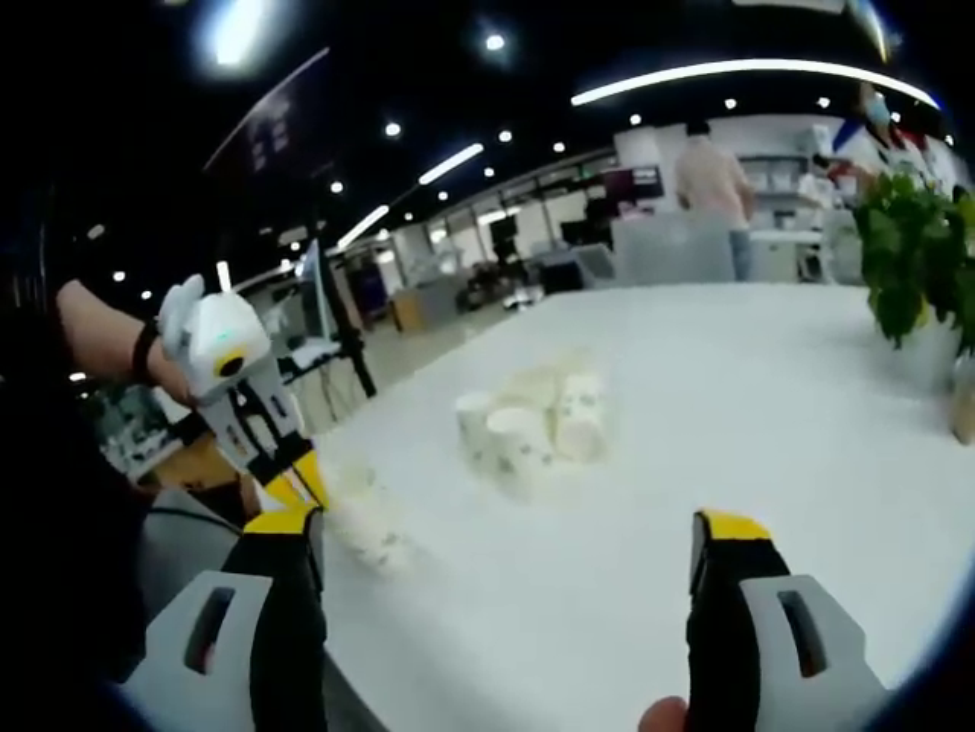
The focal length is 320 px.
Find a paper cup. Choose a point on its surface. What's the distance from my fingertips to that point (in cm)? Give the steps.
Where the fingertips would meet: pixel (530, 503), depth ≈ 12.8 cm
Paper cup: pixel (581, 412), depth ≈ 33.4 cm
Ahead = object depth - fingertip depth = 33.4 - 12.8 = 20.6 cm
Right of the fingertips ≈ 7.0 cm
Down from the fingertips ≈ -1.2 cm
Distance = sqrt(ahead^2 + right^2 + down^2) = sqrt(20.6^2 + 7.0^2 + (-1.2)^2) = 21.8 cm
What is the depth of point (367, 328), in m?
5.576
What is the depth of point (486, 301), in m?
5.629
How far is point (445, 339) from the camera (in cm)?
451.1
